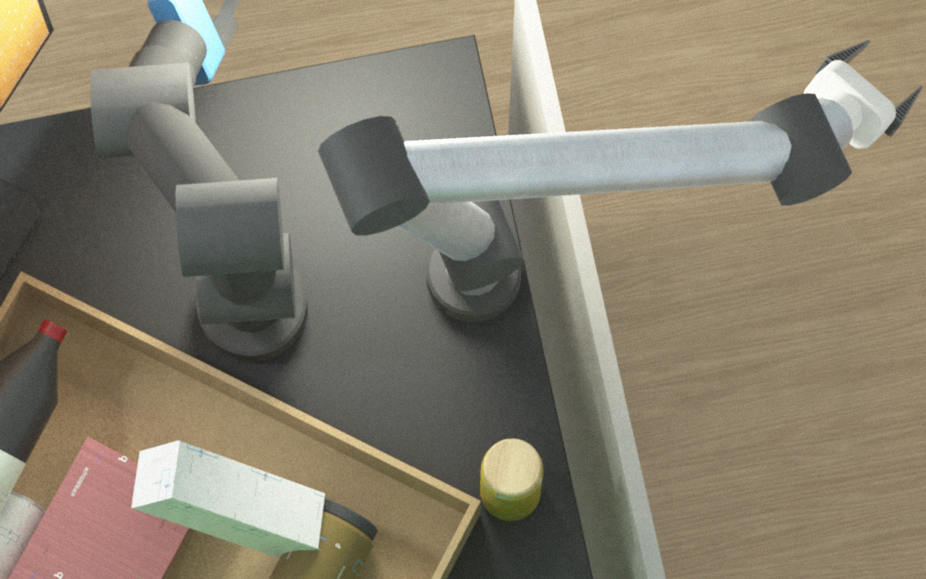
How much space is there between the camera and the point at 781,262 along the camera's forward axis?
176.79 inches

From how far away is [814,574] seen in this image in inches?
171.58

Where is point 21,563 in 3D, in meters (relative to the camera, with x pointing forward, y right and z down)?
(3.342, -0.499, 0.309)

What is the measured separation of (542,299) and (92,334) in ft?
2.423

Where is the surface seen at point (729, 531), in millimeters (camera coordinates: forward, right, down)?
(4376, 394, 358)

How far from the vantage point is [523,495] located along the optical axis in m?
3.325

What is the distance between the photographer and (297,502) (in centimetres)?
332.6

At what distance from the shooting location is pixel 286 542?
10.894ft

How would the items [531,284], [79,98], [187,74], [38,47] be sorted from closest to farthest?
[187,74] < [38,47] < [531,284] < [79,98]

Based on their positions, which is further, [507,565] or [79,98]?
[79,98]

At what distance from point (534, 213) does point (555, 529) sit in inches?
22.29

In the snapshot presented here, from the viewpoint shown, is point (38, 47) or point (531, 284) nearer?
point (38, 47)

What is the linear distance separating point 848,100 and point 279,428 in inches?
30.22

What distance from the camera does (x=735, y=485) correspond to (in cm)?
439.5

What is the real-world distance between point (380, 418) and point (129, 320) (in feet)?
1.055

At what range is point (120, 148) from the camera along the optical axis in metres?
3.261

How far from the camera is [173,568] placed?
11.223 ft

